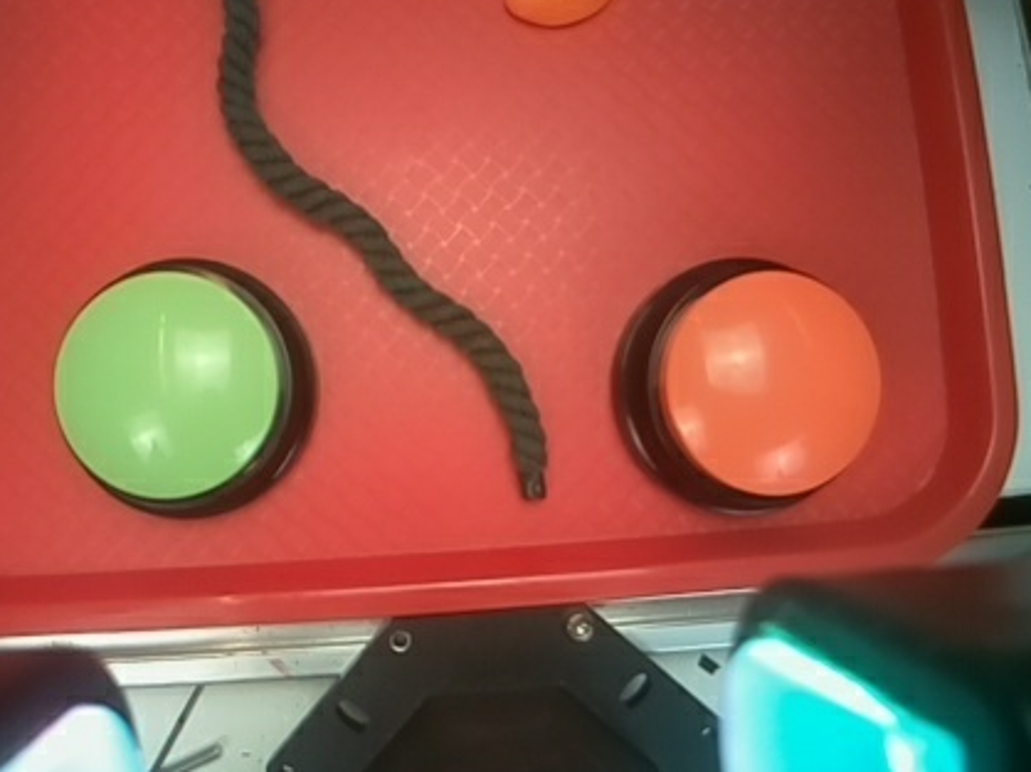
- How wide is the orange domed button at (768,373), for grasping purposes? Give it in centimetres. Number only.
= 7.1
- Using depth, how far is the red plastic tray at (768,102) from the orange domed button at (768,373)? Give it in centimetres. Number only.
= 11.3
- Which is farther from the spot the photo was taken from, the orange domed button at (768,373) or the red plastic tray at (768,102)?
= red plastic tray
